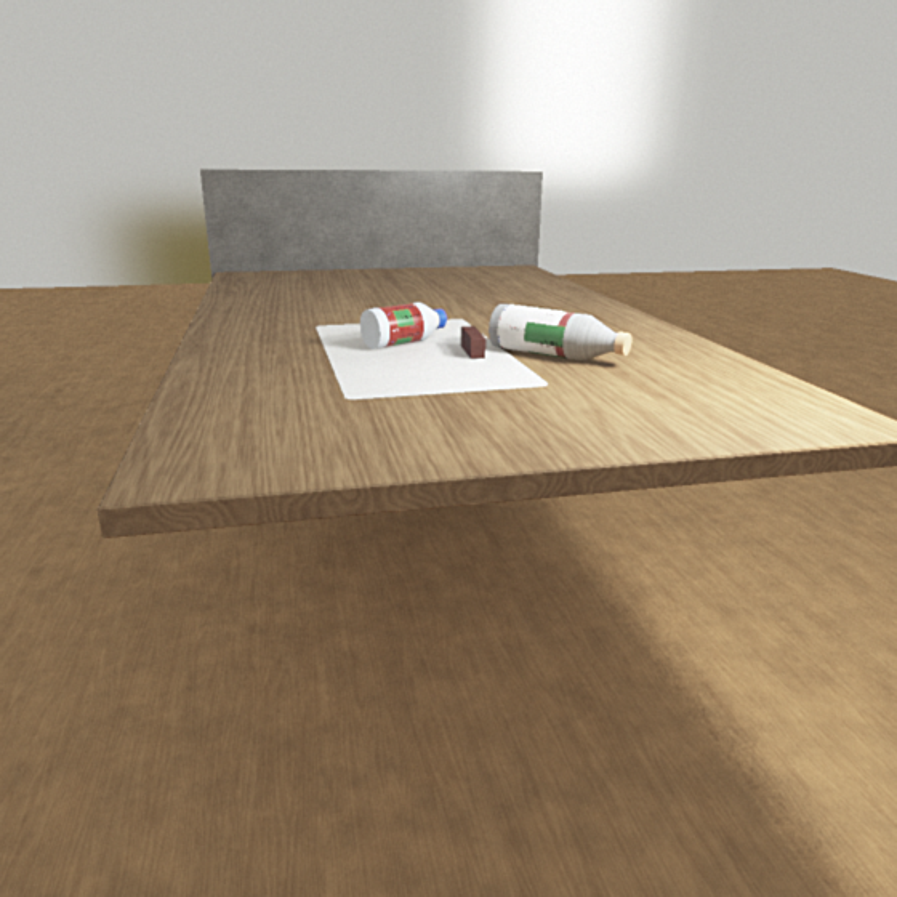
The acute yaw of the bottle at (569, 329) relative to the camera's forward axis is 56 degrees.
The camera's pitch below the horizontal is 22 degrees.
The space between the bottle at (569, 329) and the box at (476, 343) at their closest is 14mm.
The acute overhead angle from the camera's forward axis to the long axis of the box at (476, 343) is 10 degrees.
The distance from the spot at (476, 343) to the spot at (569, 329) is 131mm.
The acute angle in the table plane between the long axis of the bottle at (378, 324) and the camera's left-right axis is 38 degrees.
